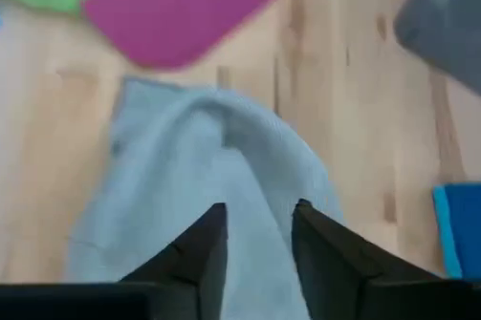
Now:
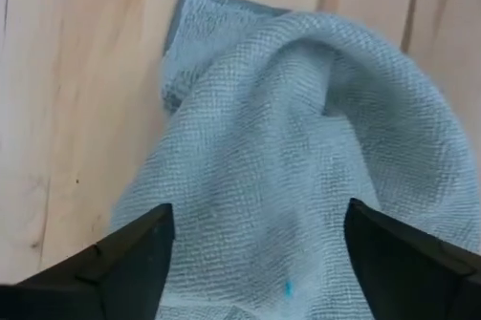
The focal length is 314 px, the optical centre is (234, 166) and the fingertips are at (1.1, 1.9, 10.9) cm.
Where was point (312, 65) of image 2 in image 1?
[212, 120]
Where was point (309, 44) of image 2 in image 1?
[208, 108]
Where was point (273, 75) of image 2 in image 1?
[186, 127]
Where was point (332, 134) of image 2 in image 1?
[229, 159]
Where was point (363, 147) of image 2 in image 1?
[252, 167]
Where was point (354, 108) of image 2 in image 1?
[244, 145]
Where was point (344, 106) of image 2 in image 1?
[238, 144]
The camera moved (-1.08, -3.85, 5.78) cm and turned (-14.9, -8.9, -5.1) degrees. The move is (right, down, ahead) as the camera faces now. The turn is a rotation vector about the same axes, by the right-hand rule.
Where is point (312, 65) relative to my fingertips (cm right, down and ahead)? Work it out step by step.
Same point in image 1: (212, 120)
Lens distortion: small
Without the rotation = (212, 120) rotated by (14.9, 8.9, 5.1) degrees = (270, 31)
Shift in x = 270 - 312 = -42 px
Pixels from centre = 270 - 234 = 36 px
Depth = (focal length · move right - pixels from centre · move ahead) / shift = (314 · (-1.08) - 36 · 5.78) / (-42) = (-339.12 - 208.08) / (-42) = -547.2 / (-42) = 13.0 cm
Right of the camera = (x - centre x) · depth / focal length = (312 - 234) · 13.0 / 314 = 3.2 cm
Down from the camera = (y - centre y) · depth / focal length = (65 - 166) · 13.0 / 314 = -4.2 cm
Offset = (right, down, depth) - fingertips = (3.2, -4.2, 13.0) - (1.1, 1.9, 10.9) = (2.1, -6.1, 2.1) cm
Is that point where the fingertips would close? no
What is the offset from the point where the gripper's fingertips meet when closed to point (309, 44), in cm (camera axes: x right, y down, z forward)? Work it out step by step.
Same point in image 1: (208, 108)
Lens distortion: small
Without the rotation = (208, 108) rotated by (14.9, 8.9, 5.1) degrees = (267, 17)
Shift in x = 267 - 309 = -42 px
Pixels from centre = 267 - 234 = 33 px
Depth = (focal length · move right - pixels from centre · move ahead) / shift = (314 · (-1.08) - 33 · 5.78) / (-42) = (-339.12 - 190.74) / (-42) = -529.86 / (-42) = 12.6 cm
Right of the camera = (x - centre x) · depth / focal length = (309 - 234) · 12.6 / 314 = 3.0 cm
Down from the camera = (y - centre y) · depth / focal length = (44 - 166) · 12.6 / 314 = -4.9 cm
Offset = (right, down, depth) - fingertips = (3.0, -4.9, 12.6) - (1.1, 1.9, 10.9) = (1.9, -6.8, 1.7) cm
Is that point where the fingertips would close? no
